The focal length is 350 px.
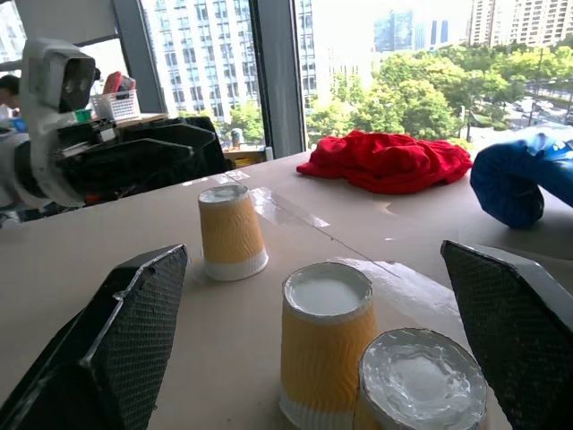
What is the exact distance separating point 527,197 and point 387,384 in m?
0.333

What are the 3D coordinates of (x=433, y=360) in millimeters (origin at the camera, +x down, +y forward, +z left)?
(61, 148, -64)

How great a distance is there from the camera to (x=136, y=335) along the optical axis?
6.9cm

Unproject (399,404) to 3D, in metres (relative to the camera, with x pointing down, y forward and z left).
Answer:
(0.072, 0.134, -0.045)

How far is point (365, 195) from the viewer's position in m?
0.565

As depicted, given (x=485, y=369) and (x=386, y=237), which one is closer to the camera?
(x=485, y=369)

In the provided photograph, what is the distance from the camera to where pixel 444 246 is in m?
0.098

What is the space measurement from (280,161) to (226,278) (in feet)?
1.575

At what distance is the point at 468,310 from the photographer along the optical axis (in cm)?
8.7

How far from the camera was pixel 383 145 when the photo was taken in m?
0.598

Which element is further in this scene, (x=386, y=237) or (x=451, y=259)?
(x=386, y=237)

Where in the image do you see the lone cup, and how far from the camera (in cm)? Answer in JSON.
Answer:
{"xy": [231, 231], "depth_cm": 35.5}

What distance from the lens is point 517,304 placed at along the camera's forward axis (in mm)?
69

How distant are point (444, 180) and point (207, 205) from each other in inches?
15.56

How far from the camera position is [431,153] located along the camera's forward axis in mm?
556

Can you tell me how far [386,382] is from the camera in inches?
5.68

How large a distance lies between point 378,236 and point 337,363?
0.849 ft

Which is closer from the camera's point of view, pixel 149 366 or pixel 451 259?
pixel 149 366
